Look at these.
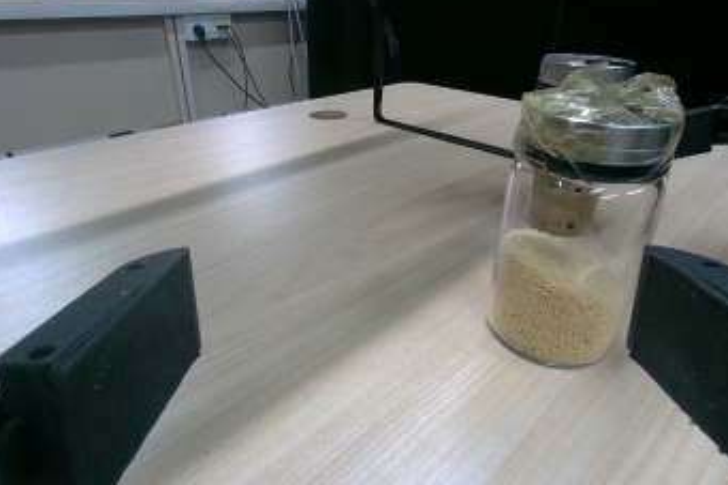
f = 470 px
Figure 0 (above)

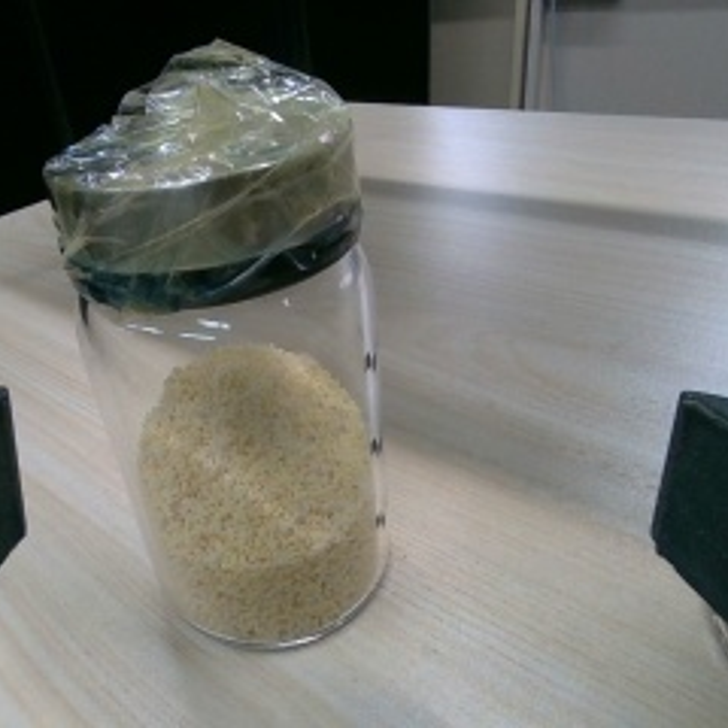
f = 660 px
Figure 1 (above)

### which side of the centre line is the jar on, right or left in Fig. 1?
left

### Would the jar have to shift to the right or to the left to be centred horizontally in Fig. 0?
left

